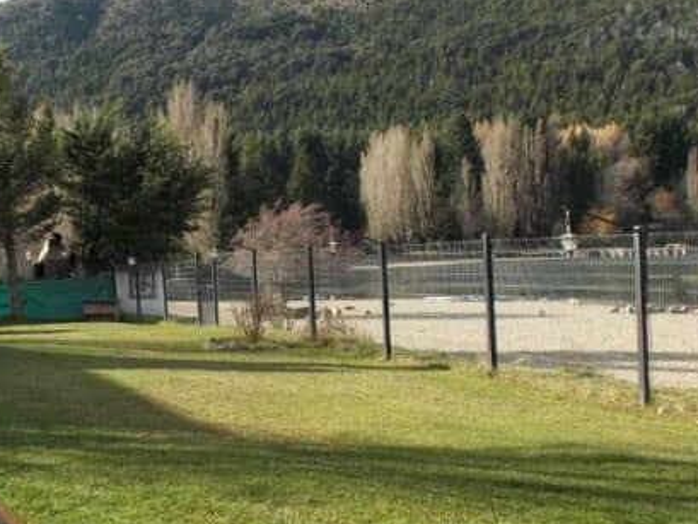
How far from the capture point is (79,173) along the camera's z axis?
45164 mm

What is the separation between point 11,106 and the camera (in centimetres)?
4363

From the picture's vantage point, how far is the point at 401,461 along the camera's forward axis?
8569 millimetres

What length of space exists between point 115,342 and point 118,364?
6.50 metres

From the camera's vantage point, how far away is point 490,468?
830 cm

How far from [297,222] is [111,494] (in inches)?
2238

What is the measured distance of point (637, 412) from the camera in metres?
12.1

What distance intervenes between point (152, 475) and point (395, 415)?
4.13 meters

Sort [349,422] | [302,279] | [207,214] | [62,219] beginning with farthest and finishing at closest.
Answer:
[207,214], [62,219], [302,279], [349,422]

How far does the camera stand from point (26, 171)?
43452 millimetres

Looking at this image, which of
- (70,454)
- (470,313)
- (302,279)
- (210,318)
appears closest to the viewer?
(70,454)

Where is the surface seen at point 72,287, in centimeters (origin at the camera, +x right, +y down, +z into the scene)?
(-1097, 103, 4314)

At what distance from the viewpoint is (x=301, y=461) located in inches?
333

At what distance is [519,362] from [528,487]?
30.2ft

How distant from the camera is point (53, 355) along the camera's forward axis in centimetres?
1947

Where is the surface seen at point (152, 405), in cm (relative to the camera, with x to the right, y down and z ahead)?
(-216, 158, 1202)

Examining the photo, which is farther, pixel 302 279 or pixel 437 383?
pixel 302 279

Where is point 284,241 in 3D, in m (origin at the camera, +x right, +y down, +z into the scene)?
(-3.57, -1.12, 60.40)

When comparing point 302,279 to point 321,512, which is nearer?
point 321,512

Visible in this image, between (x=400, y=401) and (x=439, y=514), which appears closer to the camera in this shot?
(x=439, y=514)

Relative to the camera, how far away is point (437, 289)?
1908 cm

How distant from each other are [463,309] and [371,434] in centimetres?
895

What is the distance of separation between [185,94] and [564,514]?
219 ft
